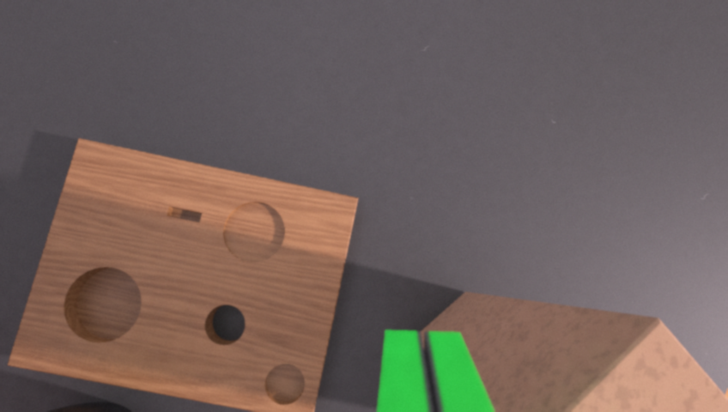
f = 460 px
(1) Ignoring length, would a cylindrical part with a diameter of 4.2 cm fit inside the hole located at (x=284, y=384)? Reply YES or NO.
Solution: NO.
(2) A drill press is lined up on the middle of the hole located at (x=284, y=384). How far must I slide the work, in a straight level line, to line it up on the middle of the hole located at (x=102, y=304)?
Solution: 10.2 cm.
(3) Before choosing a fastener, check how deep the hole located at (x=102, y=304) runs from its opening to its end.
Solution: 1.3 cm.
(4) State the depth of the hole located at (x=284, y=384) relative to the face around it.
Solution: 0.6 cm.
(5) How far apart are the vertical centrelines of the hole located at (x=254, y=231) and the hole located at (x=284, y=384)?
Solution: 8.1 cm.
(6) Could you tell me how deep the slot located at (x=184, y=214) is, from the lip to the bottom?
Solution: 0.6 cm.
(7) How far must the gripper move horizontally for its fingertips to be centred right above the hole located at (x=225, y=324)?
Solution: 7.3 cm.
